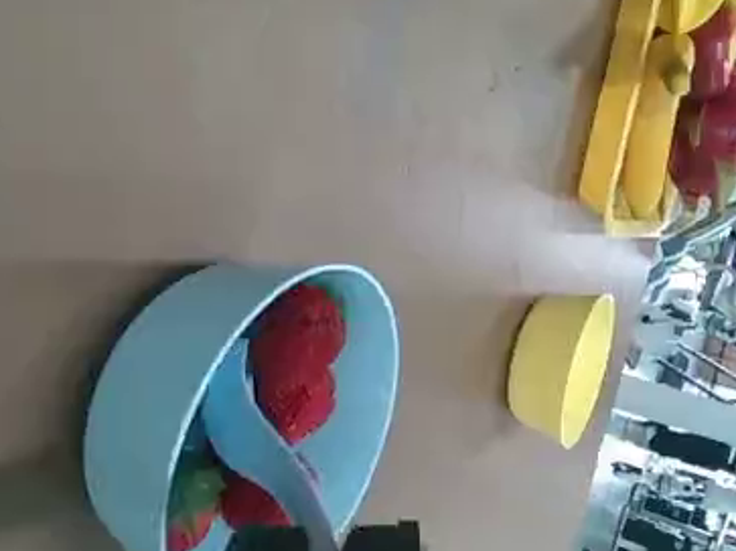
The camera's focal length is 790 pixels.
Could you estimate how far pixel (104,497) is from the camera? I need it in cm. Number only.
21.6

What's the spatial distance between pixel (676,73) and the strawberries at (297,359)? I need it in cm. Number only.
39.8

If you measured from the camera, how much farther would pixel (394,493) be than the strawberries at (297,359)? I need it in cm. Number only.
19.5

